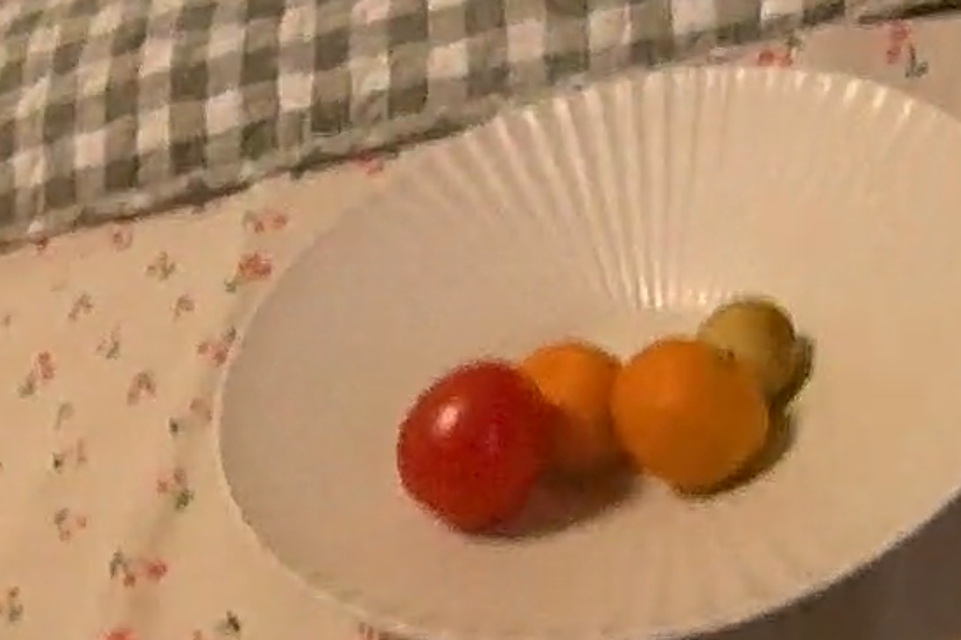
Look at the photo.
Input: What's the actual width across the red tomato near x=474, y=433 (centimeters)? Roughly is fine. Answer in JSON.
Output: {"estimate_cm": 3}
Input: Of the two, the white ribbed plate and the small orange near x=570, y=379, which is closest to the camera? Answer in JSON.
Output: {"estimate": "small orange"}
